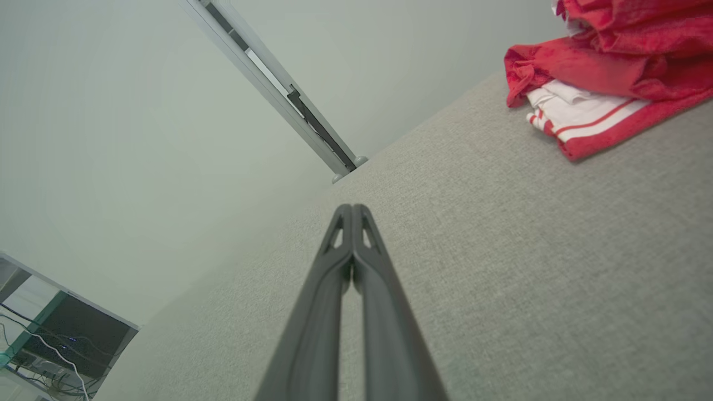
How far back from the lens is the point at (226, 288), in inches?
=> The camera is 16.2 inches from the point at (226, 288).
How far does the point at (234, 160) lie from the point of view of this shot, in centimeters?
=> Maybe 75.9 centimeters.
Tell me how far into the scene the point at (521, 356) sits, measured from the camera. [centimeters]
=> It's 13.7 centimeters away.
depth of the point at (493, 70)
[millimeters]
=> Around 682 millimeters.
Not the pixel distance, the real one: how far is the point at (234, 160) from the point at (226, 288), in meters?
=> About 0.467 meters, straight-line.
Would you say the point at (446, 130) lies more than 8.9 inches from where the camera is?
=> Yes.
